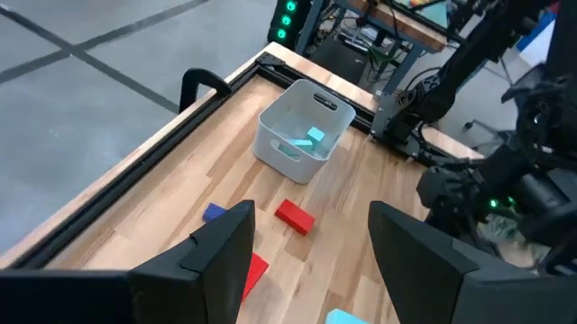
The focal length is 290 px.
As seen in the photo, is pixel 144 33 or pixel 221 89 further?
pixel 144 33

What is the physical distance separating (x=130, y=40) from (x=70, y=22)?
373 millimetres

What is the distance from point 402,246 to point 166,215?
0.394 meters

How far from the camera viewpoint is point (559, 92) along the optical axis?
0.315 meters

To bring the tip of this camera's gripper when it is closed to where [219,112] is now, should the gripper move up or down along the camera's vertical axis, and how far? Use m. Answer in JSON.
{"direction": "up", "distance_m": 0.125}

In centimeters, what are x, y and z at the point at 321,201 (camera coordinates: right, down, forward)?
(5.5, 6.5, 52.5)

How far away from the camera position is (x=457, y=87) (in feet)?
1.788

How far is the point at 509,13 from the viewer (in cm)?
44.2

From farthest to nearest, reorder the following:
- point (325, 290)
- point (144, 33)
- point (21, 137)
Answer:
point (144, 33) > point (21, 137) > point (325, 290)

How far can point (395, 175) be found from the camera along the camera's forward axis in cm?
64.1

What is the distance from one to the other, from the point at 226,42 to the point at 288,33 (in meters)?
0.517

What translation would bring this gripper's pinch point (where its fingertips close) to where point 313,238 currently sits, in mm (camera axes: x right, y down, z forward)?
(27, 99, 362)

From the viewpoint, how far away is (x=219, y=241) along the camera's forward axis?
2.81 inches

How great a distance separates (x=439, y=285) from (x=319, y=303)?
378 mm

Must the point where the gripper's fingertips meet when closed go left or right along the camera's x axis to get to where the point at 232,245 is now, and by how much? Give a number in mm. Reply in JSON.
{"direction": "left", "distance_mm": 25}

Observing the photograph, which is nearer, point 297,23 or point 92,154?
point 92,154

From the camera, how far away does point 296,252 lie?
445mm

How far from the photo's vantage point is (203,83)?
1.904ft

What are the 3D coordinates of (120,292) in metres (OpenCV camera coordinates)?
(-0.020, 0.015, 0.035)

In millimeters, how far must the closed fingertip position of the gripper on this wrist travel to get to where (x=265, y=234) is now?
352

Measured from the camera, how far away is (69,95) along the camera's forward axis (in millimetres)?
1558

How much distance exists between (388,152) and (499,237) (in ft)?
0.890

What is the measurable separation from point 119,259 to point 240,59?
2139 mm

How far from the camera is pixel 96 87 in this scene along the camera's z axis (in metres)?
1.654

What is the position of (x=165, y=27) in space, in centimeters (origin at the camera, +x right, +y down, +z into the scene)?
(-96.9, -106.6, 224.5)

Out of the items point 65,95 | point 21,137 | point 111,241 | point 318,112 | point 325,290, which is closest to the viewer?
point 111,241

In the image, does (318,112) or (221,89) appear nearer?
(221,89)
